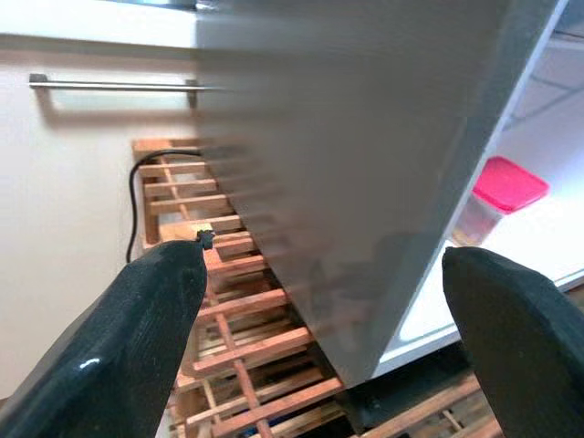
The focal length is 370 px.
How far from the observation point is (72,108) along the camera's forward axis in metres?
0.46

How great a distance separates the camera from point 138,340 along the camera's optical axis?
61mm

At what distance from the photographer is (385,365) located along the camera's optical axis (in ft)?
0.84

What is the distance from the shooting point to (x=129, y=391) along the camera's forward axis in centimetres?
6.0

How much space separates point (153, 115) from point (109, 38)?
108 millimetres

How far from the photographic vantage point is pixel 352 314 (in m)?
0.24

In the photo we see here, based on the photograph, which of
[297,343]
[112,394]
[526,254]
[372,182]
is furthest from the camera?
[526,254]

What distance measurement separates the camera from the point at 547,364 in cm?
6.2

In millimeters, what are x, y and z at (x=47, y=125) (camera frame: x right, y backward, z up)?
(-311, -460, 118)

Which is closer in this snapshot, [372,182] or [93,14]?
[372,182]

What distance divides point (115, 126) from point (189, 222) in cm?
21.3

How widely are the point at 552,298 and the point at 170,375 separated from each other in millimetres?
76

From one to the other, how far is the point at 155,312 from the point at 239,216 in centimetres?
35.2

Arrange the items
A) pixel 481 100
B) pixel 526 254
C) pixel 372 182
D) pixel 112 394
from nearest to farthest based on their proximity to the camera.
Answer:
pixel 112 394, pixel 481 100, pixel 372 182, pixel 526 254

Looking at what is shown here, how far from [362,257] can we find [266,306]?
0.434 ft

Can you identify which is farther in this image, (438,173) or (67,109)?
(67,109)

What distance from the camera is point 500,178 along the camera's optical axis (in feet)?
1.16

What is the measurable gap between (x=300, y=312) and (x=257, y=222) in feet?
0.33

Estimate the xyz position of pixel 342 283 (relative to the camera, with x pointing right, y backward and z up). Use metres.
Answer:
(0.032, -0.249, -0.043)

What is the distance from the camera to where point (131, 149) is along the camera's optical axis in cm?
52.6

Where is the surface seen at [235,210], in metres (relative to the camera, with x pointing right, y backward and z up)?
(-0.068, -0.424, 0.010)

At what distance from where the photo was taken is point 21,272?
56.4 cm

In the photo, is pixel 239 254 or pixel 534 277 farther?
pixel 239 254
